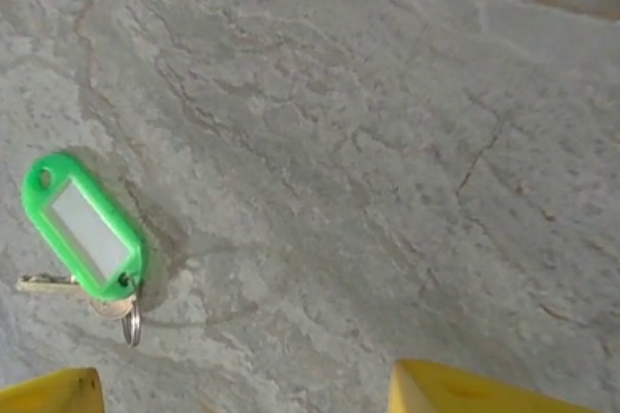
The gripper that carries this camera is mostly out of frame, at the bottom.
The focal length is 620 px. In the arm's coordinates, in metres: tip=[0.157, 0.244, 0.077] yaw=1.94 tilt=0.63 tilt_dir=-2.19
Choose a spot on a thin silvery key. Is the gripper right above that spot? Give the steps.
Thin silvery key: at (48, 282)
Where the gripper would land: (339, 323)
Offset right in the image ~ -0.086 m
Offset up in the image ~ 0.009 m
Image right, in the arm's axes = (cos(yaw), sin(yaw)) = (cos(1.94), sin(1.94)) = (-0.361, 0.933)
Image up, in the arm's axes = (-sin(yaw), cos(yaw)) = (-0.933, -0.361)
Move = offset right * image right + offset up * image up = -0.086 * (-0.361, 0.933) + 0.009 * (-0.933, -0.361) = (0.023, -0.083) m
Target = tip + move = (0.157, 0.244) + (0.023, -0.083) = (0.180, 0.161) m
Length of the move = sqrt(0.023**2 + (-0.083)**2) = 0.086 m
Lined up (within 0.02 m)? 0.086 >= 0.02, so no
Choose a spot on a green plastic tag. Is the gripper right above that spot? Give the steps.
Green plastic tag: at (83, 227)
Where the gripper would land: (339, 323)
Offset right in the image ~ -0.071 m
Offset up in the image ~ 0.024 m
Image right, in the arm's axes = (cos(yaw), sin(yaw)) = (cos(1.94), sin(1.94)) = (-0.361, 0.933)
Image up, in the arm's axes = (-sin(yaw), cos(yaw)) = (-0.933, -0.361)
Move = offset right * image right + offset up * image up = -0.071 * (-0.361, 0.933) + 0.024 * (-0.933, -0.361) = (0.003, -0.075) m
Target = tip + move = (0.157, 0.244) + (0.003, -0.075) = (0.160, 0.169) m
Length of the move = sqrt(0.003**2 + (-0.075)**2) = 0.075 m
Lined up (within 0.02 m)? 0.075 >= 0.02, so no
